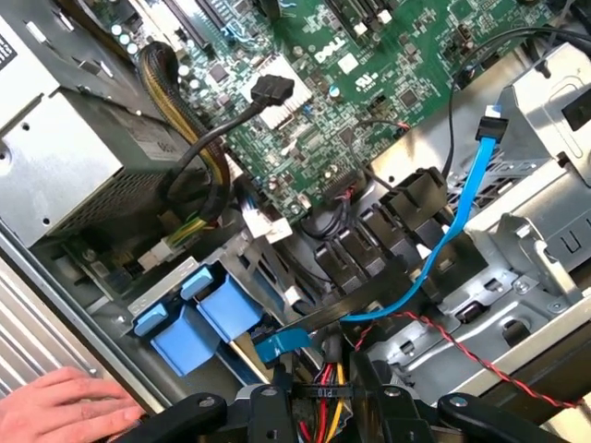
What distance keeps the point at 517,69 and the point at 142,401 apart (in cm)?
36.6

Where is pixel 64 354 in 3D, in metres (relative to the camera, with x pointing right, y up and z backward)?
(-0.232, -0.130, -0.361)

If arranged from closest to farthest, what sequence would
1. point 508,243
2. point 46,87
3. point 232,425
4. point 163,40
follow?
point 232,425 < point 46,87 < point 508,243 < point 163,40

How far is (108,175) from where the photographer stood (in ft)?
0.54

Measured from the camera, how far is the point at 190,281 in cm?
17.9

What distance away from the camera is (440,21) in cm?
28.9

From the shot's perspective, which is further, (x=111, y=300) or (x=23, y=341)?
(x=23, y=341)

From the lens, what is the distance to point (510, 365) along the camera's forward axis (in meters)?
0.17

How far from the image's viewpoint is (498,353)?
0.18 meters

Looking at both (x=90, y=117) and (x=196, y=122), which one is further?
(x=196, y=122)

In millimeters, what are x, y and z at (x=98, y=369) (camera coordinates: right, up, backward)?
(-198, -145, -362)

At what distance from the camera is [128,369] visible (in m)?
0.18

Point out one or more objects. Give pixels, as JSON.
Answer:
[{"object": "blue data cable", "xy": [456, 221]}, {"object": "black cable clips", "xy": [369, 236]}]

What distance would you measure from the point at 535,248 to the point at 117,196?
215 millimetres

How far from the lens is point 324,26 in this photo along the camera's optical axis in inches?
11.44

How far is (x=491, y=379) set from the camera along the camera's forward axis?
173 millimetres

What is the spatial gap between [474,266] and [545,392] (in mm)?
84

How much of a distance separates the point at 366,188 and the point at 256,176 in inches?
3.84
